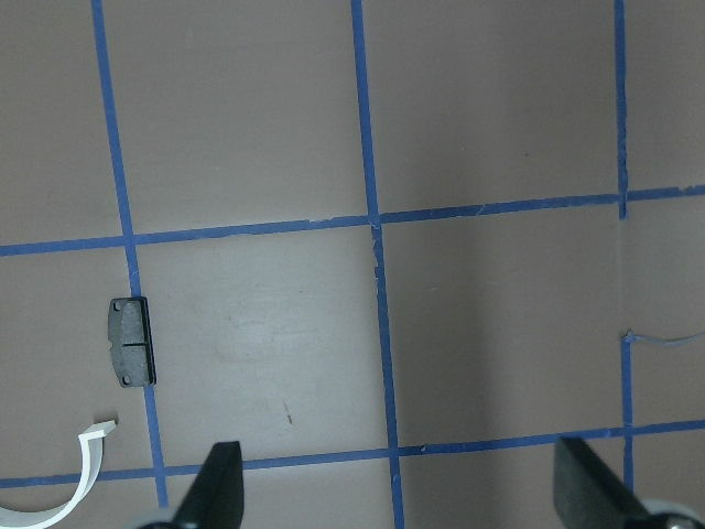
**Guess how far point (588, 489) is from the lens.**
Around 4.9 in.

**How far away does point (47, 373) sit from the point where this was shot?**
20.3 in from the camera.

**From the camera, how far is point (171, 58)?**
Point (171, 58) sits about 18.6 in away.

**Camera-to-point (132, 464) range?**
It's about 21.0 in away.

